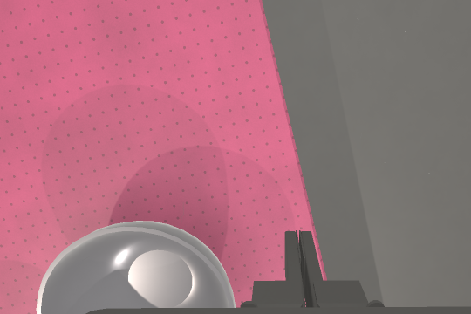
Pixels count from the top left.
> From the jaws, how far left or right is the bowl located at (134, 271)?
Roughly 12.1 cm to the left for the bowl located at (134, 271).
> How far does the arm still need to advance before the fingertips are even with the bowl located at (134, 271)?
12.5 cm from the fingertips.
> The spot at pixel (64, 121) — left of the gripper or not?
Yes
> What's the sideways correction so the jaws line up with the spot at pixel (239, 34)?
Looks like 3.5 cm to the left.
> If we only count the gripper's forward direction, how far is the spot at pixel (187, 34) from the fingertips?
It's 12.9 cm.
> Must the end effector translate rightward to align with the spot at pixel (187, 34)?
No
